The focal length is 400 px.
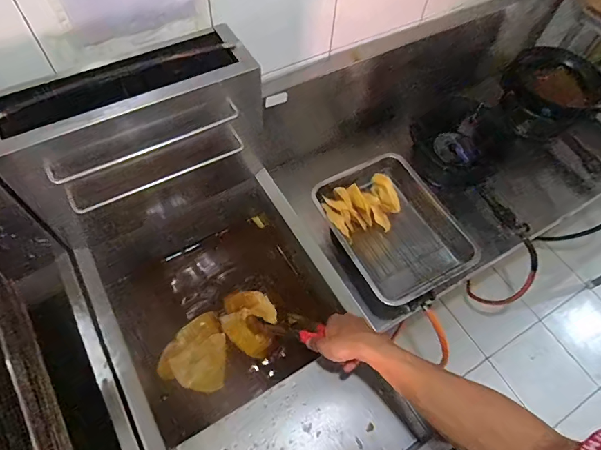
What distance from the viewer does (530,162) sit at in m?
1.40

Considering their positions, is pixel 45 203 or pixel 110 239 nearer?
pixel 45 203

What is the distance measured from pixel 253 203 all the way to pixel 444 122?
68.6cm

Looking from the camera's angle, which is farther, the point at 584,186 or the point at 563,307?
the point at 563,307

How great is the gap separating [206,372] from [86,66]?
606 millimetres

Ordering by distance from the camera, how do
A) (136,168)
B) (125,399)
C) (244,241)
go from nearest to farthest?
1. (125,399)
2. (136,168)
3. (244,241)

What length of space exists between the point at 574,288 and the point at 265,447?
1562mm

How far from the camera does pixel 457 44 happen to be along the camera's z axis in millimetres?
1184

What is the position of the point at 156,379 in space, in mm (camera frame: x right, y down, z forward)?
(-274, 295, 763)

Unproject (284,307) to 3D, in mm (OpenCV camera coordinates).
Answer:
(-36, 182, 881)

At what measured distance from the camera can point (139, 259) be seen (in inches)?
34.45

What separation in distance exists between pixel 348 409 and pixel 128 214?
59.4 cm

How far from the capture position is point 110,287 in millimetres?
830

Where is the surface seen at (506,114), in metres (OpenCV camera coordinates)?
(0.665, -0.355, 1.292)

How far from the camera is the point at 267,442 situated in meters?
0.66

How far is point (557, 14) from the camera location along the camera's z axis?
1.49 m

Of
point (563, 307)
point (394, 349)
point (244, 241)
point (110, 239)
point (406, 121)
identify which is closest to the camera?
point (394, 349)

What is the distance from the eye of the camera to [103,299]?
2.274 ft

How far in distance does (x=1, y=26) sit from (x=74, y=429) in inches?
30.45

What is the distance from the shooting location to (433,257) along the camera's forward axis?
0.90m

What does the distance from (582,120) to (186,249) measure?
121.9 centimetres

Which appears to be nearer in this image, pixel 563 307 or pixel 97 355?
pixel 97 355

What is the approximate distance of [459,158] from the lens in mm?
1188
